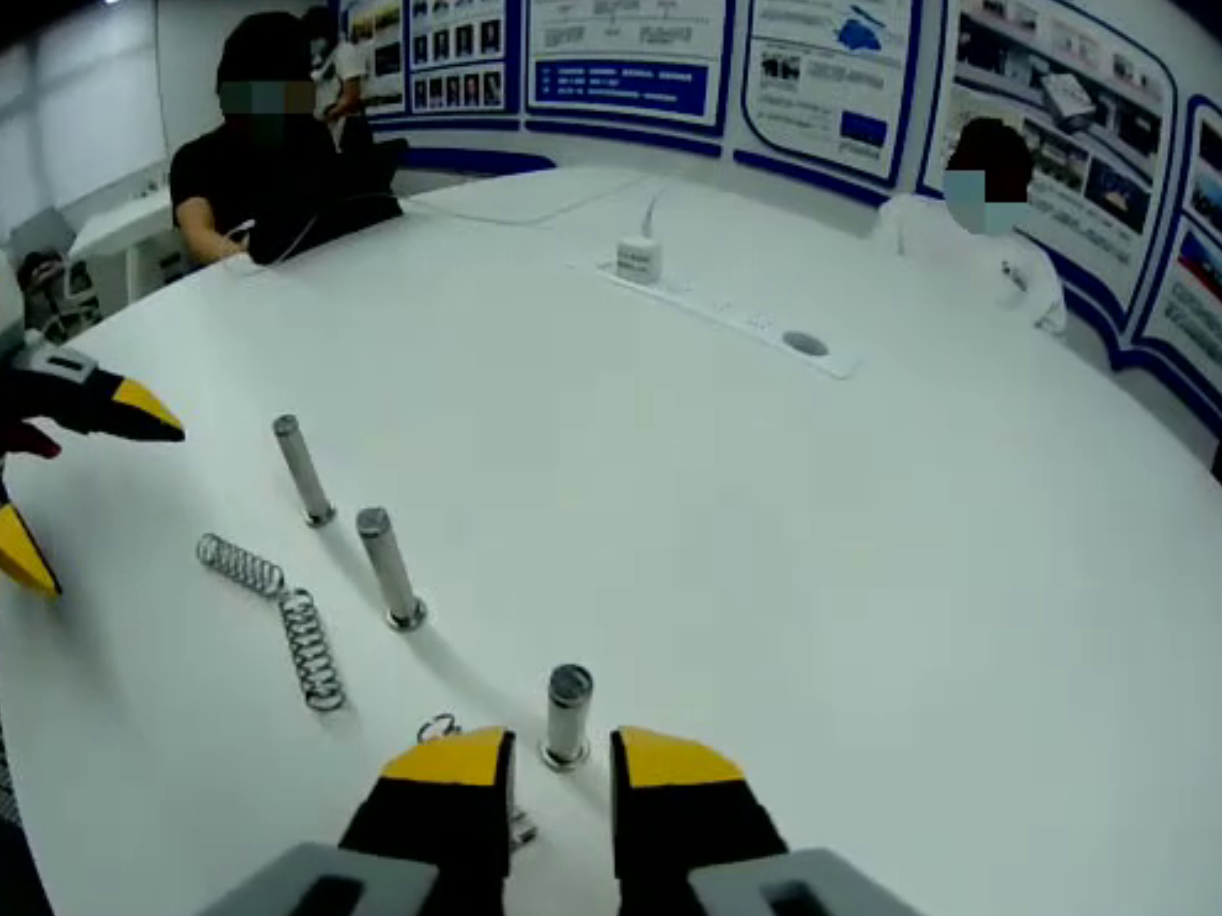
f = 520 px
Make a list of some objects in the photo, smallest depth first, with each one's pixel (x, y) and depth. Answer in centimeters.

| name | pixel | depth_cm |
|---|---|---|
| silver metal pin | [571, 687] | 12.0 |
| metal coil spring | [299, 616] | 18.5 |
| silver metal pin | [406, 611] | 18.8 |
| metal coil spring | [218, 554] | 20.2 |
| silver metal pin | [319, 509] | 22.8 |
| white power strip | [793, 339] | 39.3 |
| white power adapter | [638, 260] | 43.6 |
| black laptop | [359, 193] | 58.9 |

